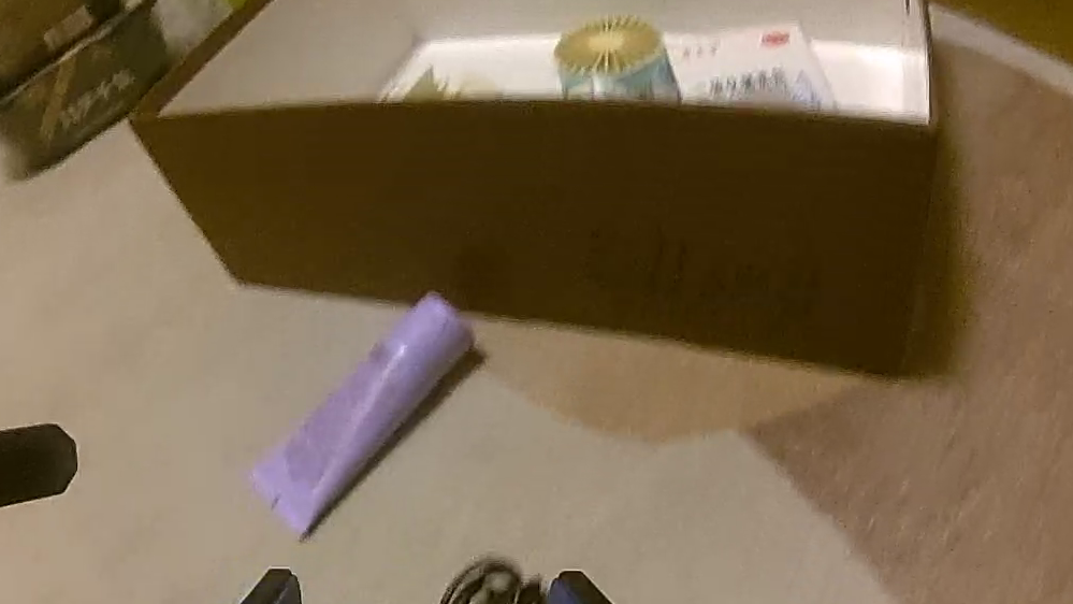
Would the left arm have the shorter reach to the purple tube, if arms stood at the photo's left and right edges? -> yes
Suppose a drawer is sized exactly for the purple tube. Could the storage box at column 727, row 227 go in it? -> no
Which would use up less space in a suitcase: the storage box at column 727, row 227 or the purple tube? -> the purple tube
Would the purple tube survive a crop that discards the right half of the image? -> yes
